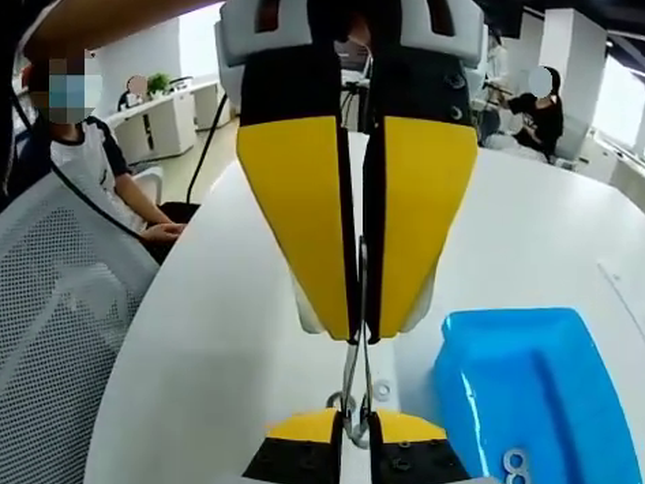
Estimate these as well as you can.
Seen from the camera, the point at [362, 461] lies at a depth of 5.3 inches.
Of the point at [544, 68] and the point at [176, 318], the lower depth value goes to the point at [176, 318].
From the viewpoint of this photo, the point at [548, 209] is 15.5 inches away.
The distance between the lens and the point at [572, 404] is 4.9 inches.
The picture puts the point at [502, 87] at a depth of 53.9 inches.
